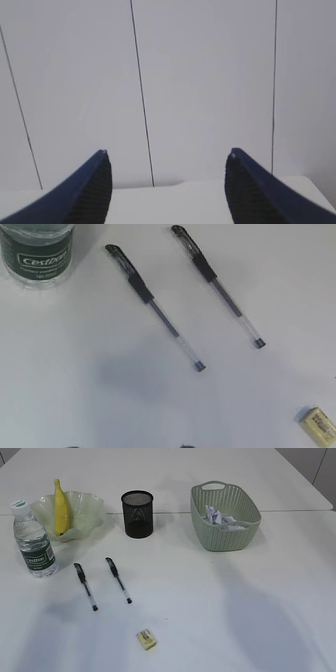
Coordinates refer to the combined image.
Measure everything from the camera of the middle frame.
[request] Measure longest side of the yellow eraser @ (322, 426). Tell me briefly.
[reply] Approximately 3.4 cm.
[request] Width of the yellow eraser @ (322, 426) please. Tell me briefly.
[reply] About 2.4 cm across.
